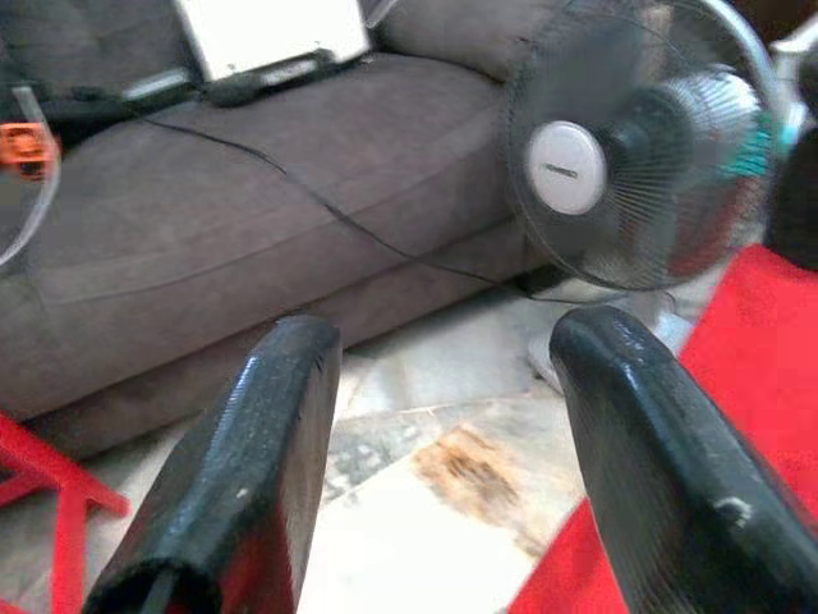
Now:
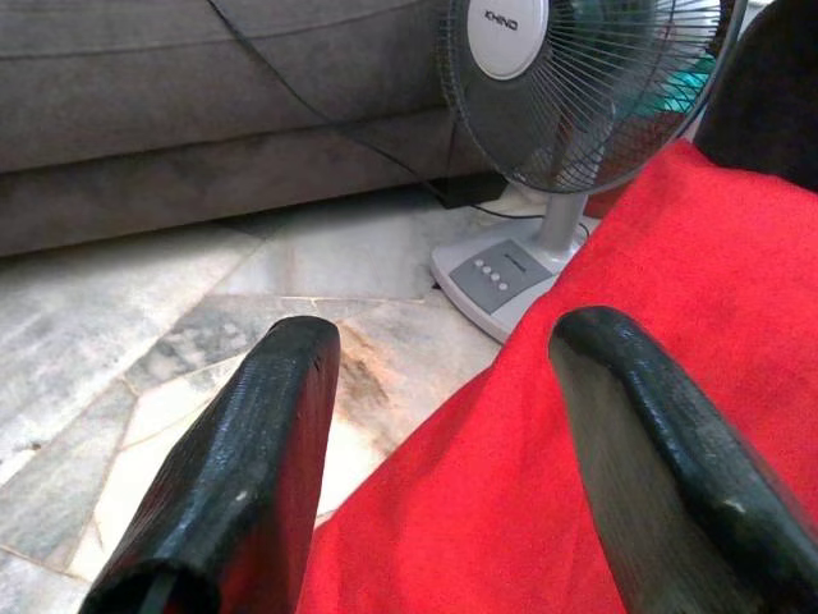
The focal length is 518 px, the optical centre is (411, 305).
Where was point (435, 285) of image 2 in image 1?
[537, 376]
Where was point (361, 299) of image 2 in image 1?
[472, 402]
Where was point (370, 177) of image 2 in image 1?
[458, 289]
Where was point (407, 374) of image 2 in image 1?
[530, 469]
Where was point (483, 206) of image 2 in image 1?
[565, 290]
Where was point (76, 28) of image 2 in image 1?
[223, 245]
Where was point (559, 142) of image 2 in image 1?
[632, 253]
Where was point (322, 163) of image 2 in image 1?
[417, 288]
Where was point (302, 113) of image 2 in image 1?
[396, 257]
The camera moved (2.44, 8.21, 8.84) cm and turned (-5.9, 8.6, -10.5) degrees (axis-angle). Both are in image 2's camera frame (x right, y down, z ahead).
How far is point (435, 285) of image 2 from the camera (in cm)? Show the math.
Match in image 1: (537, 376)
Lens distortion: small
Without the rotation = (537, 376) rotated by (5.9, -8.6, 10.5) degrees = (447, 335)
Parallax in y = 335 - 285 = 50 px
Pixels from centre = 335 - 305 = 30 px
Depth = (focal length * move down - pixels from centre * move ahead) / parallax = (518 * 8.21 - 30 * 8.84) / 50 = (4252.78 - 265.2) / 50 = 3987.58 / 50 = 79.8 cm
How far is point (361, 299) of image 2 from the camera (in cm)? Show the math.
Match in image 1: (472, 402)
Lens distortion: small
Without the rotation = (472, 402) rotated by (5.9, -8.6, 10.5) degrees = (381, 350)
Parallax in y = 350 - 299 = 51 px
Pixels from centre = 350 - 305 = 45 px
Depth = (focal length * move down - pixels from centre * move ahead) / parallax = (518 * 8.21 - 45 * 8.84) / 51 = (4252.78 - 397.8) / 51 = 3854.98 / 51 = 75.6 cm
